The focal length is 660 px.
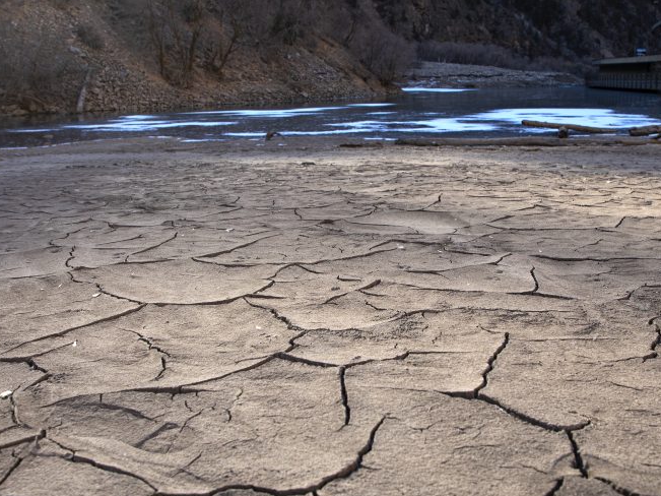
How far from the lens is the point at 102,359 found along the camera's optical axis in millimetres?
2634

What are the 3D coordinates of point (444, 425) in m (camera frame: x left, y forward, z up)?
(-0.35, 2.04, -0.55)

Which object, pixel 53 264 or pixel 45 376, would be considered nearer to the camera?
pixel 45 376

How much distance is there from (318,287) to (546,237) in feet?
5.70

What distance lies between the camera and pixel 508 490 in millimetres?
1719

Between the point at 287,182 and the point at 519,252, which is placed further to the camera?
the point at 287,182

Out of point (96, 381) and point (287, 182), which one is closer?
point (96, 381)

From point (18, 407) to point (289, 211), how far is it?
3262mm

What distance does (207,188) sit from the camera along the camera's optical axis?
6.84m

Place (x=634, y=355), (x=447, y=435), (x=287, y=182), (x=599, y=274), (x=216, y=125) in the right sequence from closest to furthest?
(x=447, y=435)
(x=634, y=355)
(x=599, y=274)
(x=287, y=182)
(x=216, y=125)

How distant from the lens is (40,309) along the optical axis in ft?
10.5

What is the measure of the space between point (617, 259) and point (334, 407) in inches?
88.7

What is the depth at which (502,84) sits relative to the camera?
208 ft

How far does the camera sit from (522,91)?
48112 millimetres

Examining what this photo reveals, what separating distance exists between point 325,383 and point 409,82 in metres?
55.1

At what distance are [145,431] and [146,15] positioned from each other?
107ft

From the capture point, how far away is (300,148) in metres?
11.9

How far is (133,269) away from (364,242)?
1.42 m

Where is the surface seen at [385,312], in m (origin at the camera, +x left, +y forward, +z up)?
(-0.25, 3.00, -0.29)

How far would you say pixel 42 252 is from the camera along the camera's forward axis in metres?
4.24

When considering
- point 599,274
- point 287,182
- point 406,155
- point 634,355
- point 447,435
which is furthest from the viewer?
point 406,155

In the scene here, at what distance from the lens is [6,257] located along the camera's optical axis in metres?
4.14

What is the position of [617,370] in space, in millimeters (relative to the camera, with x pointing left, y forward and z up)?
(-1040, 2331, -443)
